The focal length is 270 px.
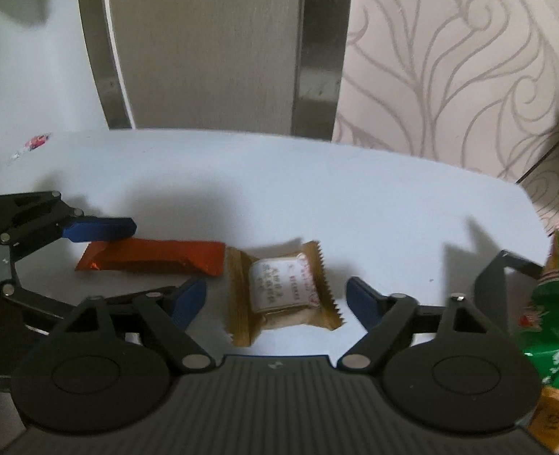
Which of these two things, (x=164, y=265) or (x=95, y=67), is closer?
(x=164, y=265)

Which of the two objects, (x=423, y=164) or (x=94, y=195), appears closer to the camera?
(x=94, y=195)

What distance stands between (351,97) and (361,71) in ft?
0.143

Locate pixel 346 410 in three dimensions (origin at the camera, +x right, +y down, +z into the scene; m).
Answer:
(0.013, 0.035, 0.042)

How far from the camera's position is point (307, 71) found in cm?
27.6

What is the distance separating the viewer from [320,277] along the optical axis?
0.489 ft

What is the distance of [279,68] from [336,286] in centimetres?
25.8

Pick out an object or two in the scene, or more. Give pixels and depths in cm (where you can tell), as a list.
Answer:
- green bag (545, 320)
- orange pack (549, 421)
- black tray (495, 277): 14.2 cm
- square gold snack pack (282, 289): 13.9 cm

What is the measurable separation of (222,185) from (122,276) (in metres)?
0.113

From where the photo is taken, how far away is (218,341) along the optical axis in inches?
5.70

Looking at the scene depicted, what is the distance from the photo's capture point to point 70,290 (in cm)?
15.4

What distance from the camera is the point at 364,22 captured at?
0.847ft

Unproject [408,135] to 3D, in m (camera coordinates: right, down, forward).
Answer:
(0.203, -0.141, 0.372)

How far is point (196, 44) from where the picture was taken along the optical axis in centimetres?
27.2

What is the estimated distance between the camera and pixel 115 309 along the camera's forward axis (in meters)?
0.076

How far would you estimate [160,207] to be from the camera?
210 millimetres

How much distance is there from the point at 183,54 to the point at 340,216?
0.938 ft
